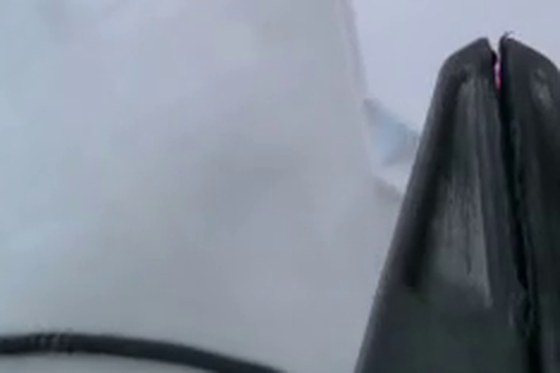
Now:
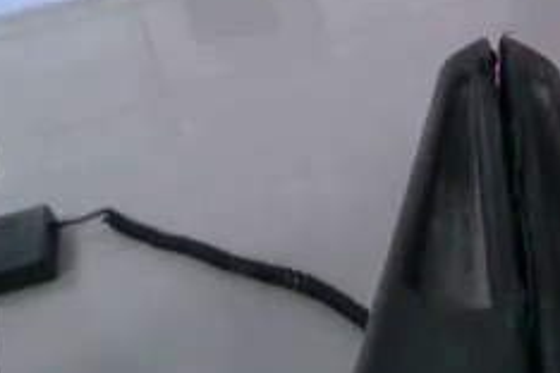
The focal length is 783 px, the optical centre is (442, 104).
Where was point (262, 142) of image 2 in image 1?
out of view
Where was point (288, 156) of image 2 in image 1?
[8, 204]
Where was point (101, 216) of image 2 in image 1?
out of view
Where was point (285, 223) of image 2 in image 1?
[22, 282]
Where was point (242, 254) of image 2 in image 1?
out of view
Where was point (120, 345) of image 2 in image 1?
out of view
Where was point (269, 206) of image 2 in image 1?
out of view
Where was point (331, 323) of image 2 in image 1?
out of view
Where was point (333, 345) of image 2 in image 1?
out of view
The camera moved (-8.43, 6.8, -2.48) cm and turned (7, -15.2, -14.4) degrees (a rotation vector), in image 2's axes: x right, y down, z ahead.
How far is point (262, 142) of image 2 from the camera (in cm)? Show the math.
In image 1: out of view, so can't triangulate
Estimated depth ≈ 106.0 cm
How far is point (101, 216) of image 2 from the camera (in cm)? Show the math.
In image 1: out of view, so can't triangulate
Estimated depth ≈ 97.1 cm
